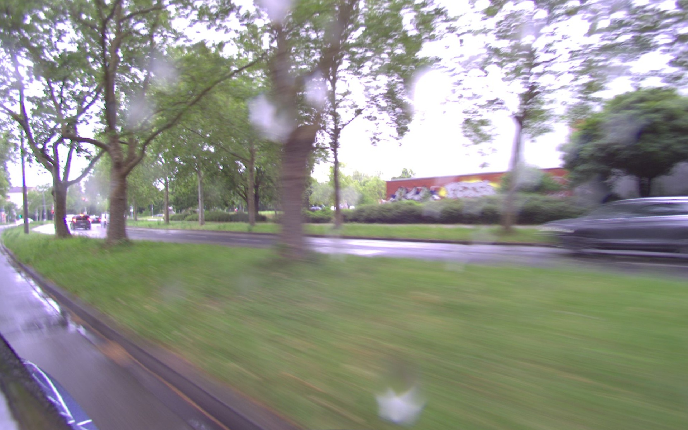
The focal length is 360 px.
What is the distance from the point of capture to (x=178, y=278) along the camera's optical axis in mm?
8691

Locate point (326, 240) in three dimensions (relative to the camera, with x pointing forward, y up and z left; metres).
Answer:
(21.73, -1.59, 0.73)

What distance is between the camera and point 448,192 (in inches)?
1275

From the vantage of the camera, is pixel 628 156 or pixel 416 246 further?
pixel 628 156

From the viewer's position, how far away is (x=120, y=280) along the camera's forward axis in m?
9.01

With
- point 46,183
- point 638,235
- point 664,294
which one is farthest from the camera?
point 46,183

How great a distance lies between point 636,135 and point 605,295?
18326mm

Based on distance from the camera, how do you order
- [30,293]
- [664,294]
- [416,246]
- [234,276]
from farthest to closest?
[416,246], [30,293], [234,276], [664,294]

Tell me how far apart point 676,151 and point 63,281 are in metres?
25.2

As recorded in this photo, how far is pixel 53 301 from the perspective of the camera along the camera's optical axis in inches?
293

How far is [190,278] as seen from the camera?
28.4ft

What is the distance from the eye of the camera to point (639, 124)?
1784cm

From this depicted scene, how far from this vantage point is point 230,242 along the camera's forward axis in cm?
2833

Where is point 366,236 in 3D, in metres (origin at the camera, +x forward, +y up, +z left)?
(22.79, -1.40, -1.75)

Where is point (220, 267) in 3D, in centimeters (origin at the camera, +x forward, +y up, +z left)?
(1037, -150, 344)

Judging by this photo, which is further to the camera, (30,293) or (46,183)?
(46,183)

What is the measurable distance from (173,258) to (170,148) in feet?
51.5

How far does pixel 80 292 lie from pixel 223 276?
2.95m

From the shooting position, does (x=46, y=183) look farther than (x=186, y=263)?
Yes

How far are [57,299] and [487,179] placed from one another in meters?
29.9

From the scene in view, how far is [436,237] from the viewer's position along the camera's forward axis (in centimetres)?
2009

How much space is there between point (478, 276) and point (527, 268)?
1.15 meters

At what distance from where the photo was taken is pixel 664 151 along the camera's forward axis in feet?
56.9
